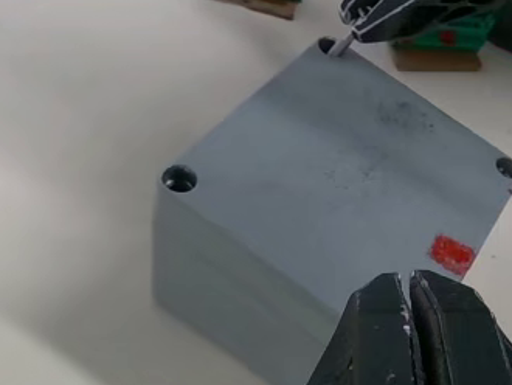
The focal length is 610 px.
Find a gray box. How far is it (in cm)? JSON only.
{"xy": [335, 182], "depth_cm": 15.4}
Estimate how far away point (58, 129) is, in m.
0.195
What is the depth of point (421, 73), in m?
0.271
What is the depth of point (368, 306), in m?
0.077
